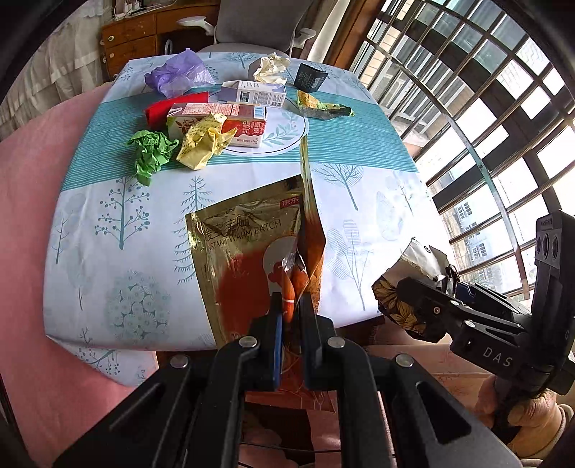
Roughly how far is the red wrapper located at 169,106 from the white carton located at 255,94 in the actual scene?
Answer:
approx. 15 centimetres
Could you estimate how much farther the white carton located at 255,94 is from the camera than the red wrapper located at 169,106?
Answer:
approx. 7 centimetres
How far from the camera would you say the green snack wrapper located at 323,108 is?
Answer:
approx. 35 centimetres
